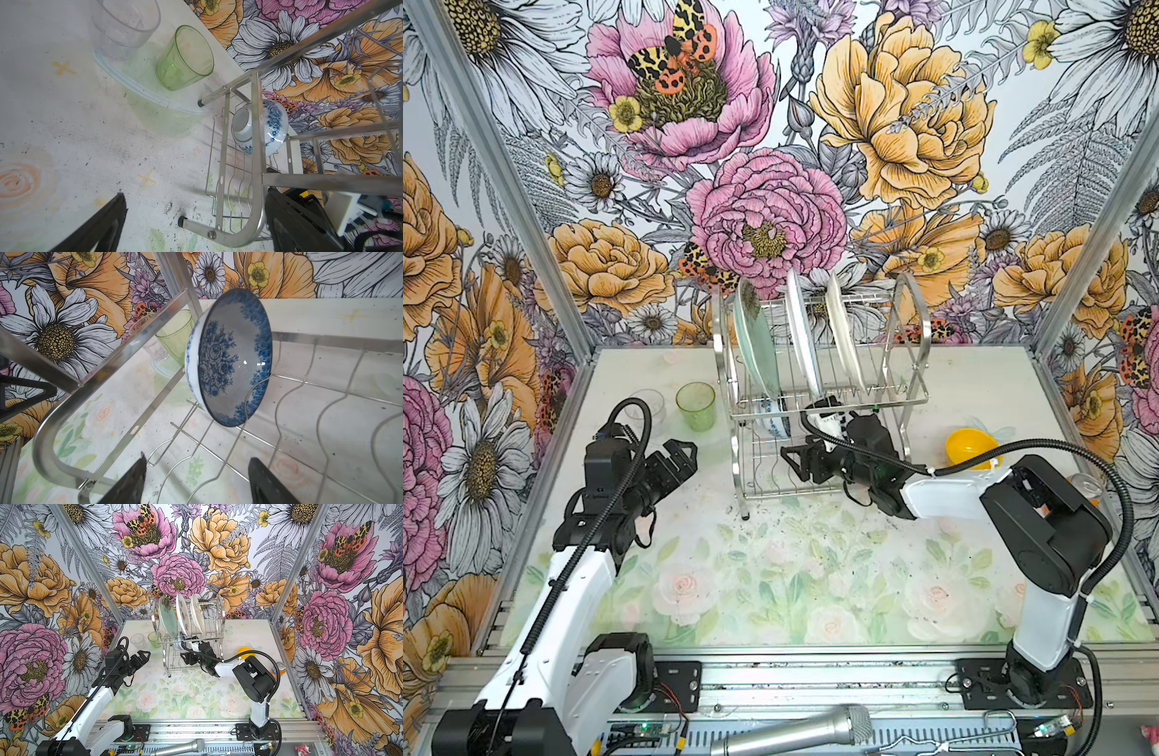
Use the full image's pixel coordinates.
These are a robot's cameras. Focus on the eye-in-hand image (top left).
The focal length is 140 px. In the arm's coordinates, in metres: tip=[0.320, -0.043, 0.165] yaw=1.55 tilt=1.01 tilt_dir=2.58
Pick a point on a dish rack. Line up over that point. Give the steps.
Dish rack: at (258, 185)
Going straight down, the gripper lands at: (127, 188)
Gap right in the picture ≈ 0.099 m
Gap up in the picture ≈ 0.005 m
Picture right, in the arm's axes = (cos(yaw), sin(yaw)) = (cos(1.55), sin(1.55)) = (0.021, 1.000)
Picture up, in the arm's axes = (-sin(yaw), cos(yaw)) = (-1.000, 0.021)
Move = gap right × picture right + gap up × picture up = 0.099 × (0.021, 1.000) + 0.005 × (-1.000, 0.021) = (-0.003, 0.099) m
Target = tip + move = (0.320, -0.043) + (-0.003, 0.099) = (0.317, 0.056) m
Distance to move = √((-0.003)² + 0.099²) = 0.099 m
Lined up before the move (within 0.02 m)? 0.099 ≥ 0.02, so no
